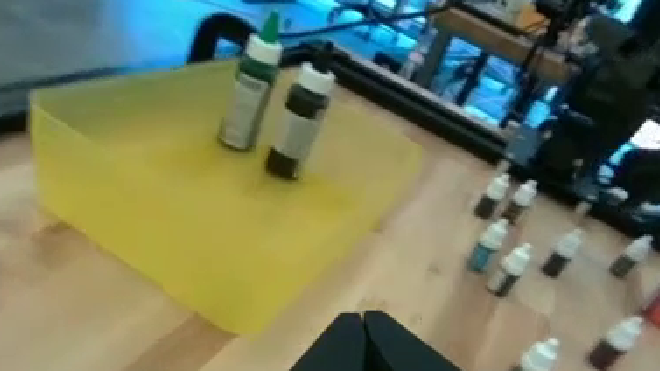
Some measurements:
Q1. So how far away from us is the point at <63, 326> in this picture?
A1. 27.6 cm

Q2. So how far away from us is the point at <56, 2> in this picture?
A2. 320.0 cm

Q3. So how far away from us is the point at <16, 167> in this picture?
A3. 37.2 cm

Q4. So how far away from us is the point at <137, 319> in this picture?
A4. 29.7 cm

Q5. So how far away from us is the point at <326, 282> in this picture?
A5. 39.1 cm

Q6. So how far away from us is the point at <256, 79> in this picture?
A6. 48.1 cm

